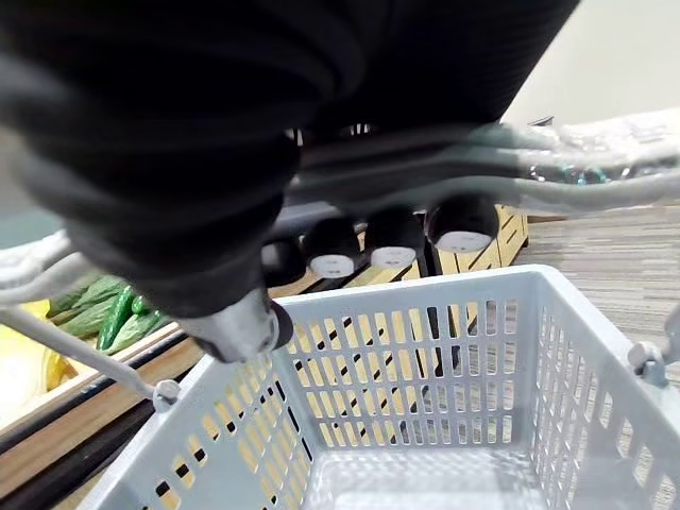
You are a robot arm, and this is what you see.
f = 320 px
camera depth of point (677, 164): 0.07 m
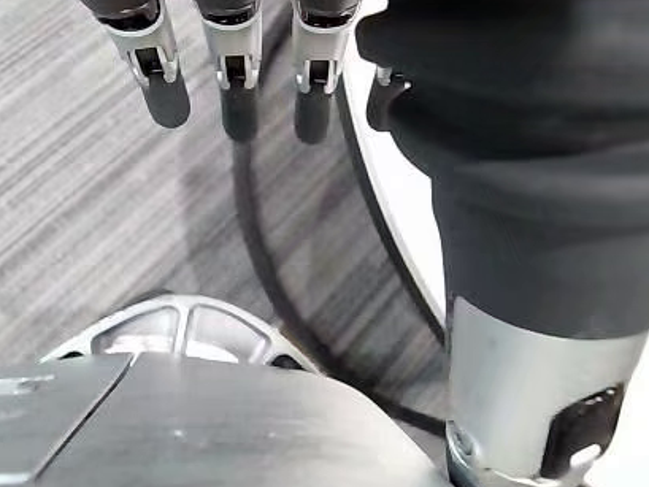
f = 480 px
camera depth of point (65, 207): 0.52 m
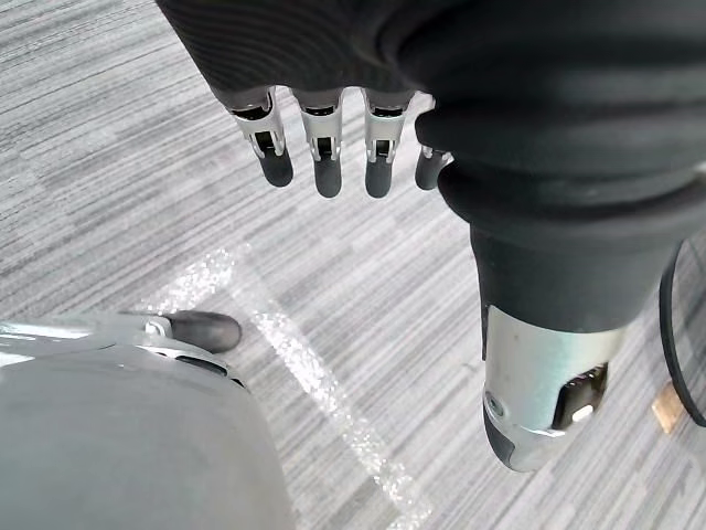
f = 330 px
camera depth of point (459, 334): 0.66 m
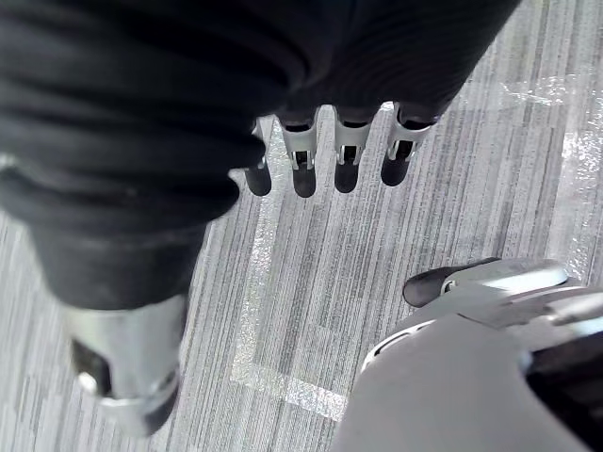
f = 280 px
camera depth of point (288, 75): 0.06 m
